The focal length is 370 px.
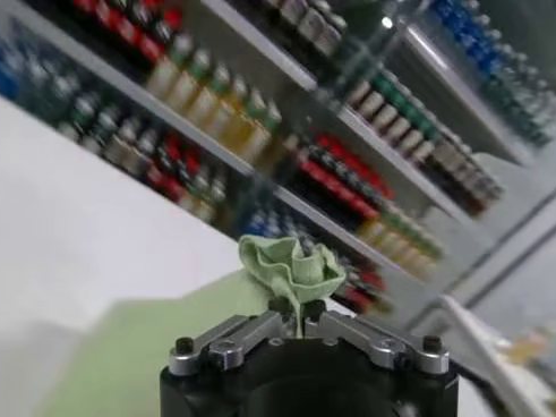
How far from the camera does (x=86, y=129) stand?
1.194 metres

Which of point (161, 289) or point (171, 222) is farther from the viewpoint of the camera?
point (171, 222)

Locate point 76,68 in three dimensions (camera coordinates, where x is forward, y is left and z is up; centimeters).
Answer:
(127.1, 69.2, 47.9)

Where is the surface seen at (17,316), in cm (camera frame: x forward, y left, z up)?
(28.0, 20.0, -8.3)

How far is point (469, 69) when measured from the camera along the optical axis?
4.552 feet

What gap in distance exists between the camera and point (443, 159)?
1480 mm

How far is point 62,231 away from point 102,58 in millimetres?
906

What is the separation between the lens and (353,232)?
1539mm

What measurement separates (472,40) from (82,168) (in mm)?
1370

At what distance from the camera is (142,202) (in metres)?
0.516

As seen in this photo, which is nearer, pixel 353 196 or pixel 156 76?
pixel 156 76

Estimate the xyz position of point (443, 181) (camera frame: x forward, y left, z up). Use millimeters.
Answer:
(1540, -679, 109)

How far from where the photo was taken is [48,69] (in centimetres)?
112.7

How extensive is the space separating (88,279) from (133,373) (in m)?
0.102

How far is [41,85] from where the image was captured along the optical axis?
1.093 meters

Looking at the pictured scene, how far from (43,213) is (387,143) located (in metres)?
1.253

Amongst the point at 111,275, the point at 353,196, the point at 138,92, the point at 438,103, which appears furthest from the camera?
the point at 438,103

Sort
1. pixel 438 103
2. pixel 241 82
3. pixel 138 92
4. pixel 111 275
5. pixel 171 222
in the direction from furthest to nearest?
1. pixel 438 103
2. pixel 241 82
3. pixel 138 92
4. pixel 171 222
5. pixel 111 275

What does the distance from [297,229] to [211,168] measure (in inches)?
16.95

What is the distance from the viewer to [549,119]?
151.6 cm

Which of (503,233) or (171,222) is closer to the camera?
(171,222)

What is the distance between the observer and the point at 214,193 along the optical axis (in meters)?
1.347

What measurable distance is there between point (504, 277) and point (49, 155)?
9.674 ft
